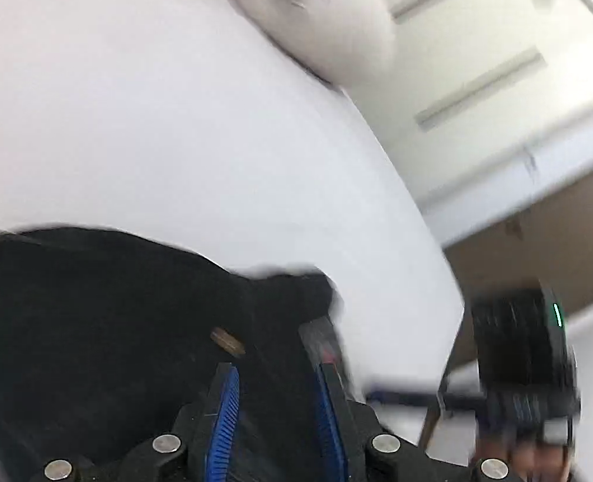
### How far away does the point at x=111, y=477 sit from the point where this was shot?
About 2.5 inches.

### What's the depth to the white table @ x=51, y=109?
About 9.7 inches.

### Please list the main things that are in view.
Gripper fingers, dark cloth-like item, white surface, pale rounded object, black device, part of a hand

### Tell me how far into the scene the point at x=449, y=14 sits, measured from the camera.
About 84.6 inches.

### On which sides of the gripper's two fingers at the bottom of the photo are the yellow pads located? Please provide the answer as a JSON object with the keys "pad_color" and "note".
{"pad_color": "blue", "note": "The pads are not yellow; the gripper's fingers have blue pads on their inner sides."}

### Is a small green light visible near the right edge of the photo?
Yes, it is visible.

